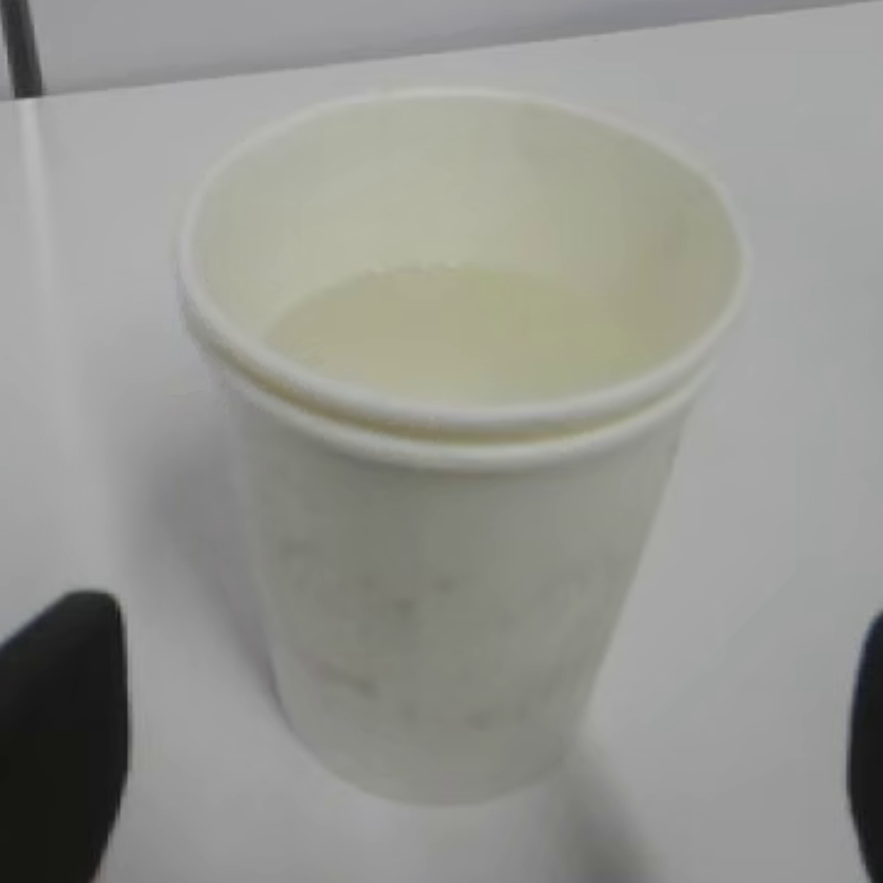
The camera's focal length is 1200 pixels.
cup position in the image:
x=462, y=501
